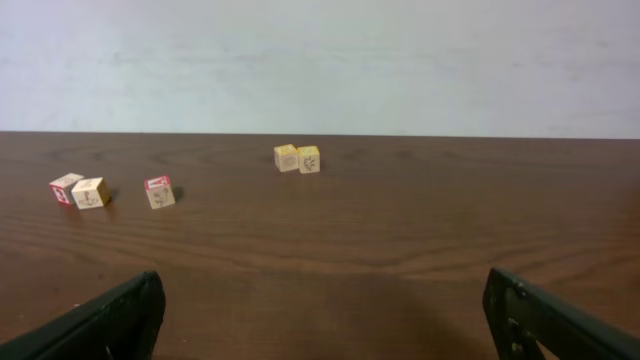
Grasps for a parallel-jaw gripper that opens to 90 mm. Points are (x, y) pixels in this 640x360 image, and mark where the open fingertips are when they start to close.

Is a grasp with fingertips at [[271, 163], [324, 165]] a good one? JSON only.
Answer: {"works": true}

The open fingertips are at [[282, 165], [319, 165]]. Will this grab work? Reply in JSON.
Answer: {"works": false, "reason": "finger_hits_object"}

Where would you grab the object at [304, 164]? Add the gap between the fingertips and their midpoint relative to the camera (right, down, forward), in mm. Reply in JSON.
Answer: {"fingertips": [[271, 160], [325, 169]], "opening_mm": 89, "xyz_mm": [-29, -21, 493]}

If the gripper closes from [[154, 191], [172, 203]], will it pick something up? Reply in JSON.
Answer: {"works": true}

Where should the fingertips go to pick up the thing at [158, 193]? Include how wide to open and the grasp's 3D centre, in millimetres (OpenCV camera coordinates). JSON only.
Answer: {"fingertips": [[140, 197], [185, 198]], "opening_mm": 63, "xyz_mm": [-202, 25, 424]}

